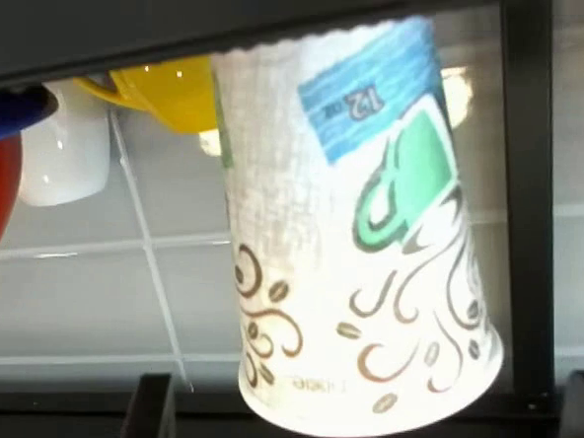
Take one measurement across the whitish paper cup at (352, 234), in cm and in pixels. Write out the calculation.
Physical span ≈ 6.6 cm
Endpoints: (235, 257), (465, 213)
Apparent span = √((465 − 235)² + (257 − 213)²) = 234 px
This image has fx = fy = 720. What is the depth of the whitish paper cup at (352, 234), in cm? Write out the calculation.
Depth = focal length × physical span / apparent span = 720 × 6.6 / 234 = 20.3 cm
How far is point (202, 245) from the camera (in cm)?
54.7
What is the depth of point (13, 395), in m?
0.648
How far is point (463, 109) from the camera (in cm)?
43.9
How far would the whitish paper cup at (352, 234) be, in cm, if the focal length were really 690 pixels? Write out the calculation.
Depth = focal length × physical span / apparent span = 690 × 6.6 / 234 = 19.5 cm
